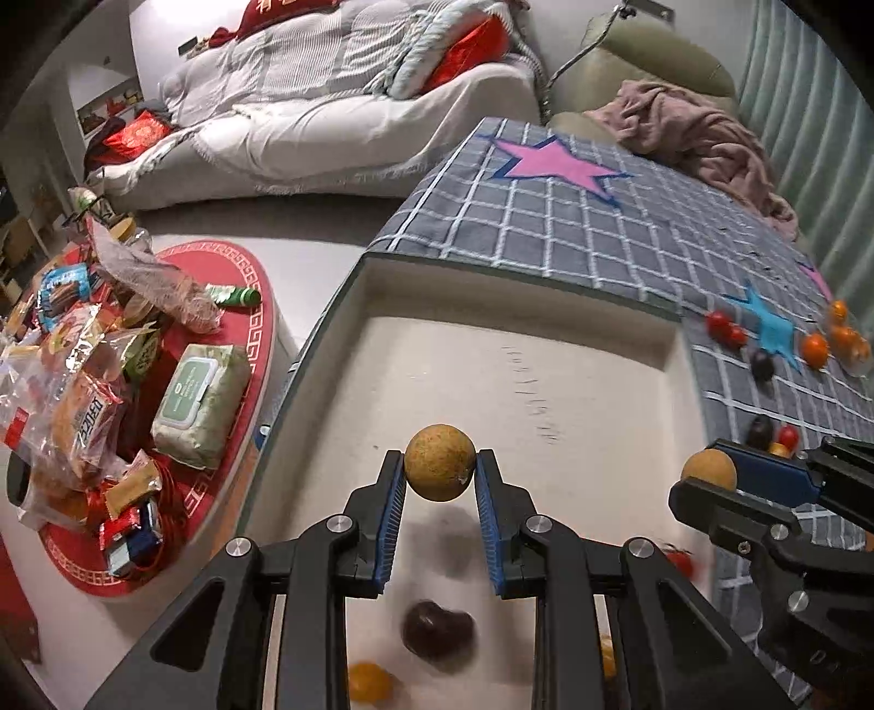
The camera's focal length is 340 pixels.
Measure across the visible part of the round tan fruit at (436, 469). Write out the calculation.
Actual span ≈ 2.7 cm
Edge pixels: (429, 500), (448, 425)
Apparent span = √((448 − 429)² + (500 − 425)²) = 77 px
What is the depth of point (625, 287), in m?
0.221
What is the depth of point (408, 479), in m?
0.110
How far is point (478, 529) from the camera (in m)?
0.139
